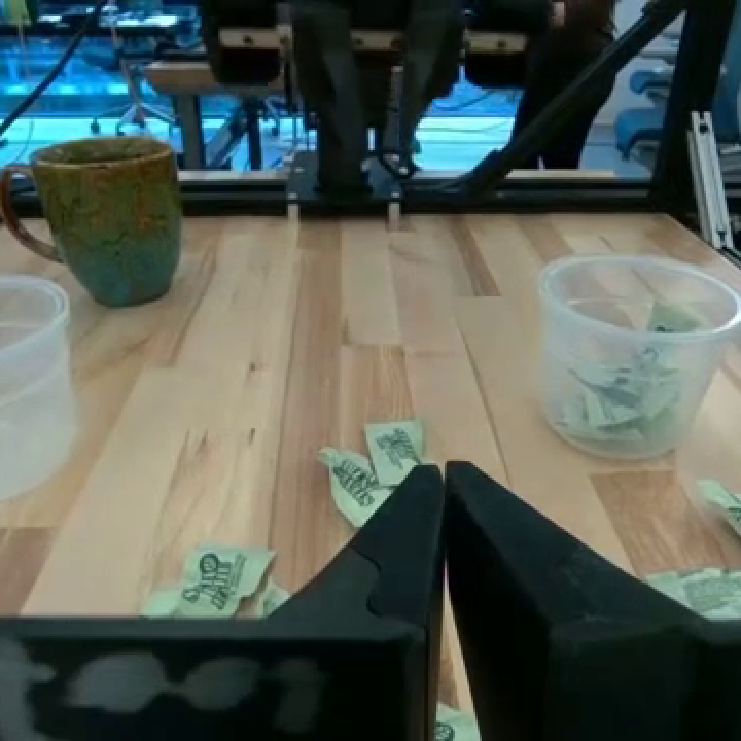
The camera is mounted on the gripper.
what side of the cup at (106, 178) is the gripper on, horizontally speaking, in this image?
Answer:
right
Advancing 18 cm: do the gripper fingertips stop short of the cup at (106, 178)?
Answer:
yes
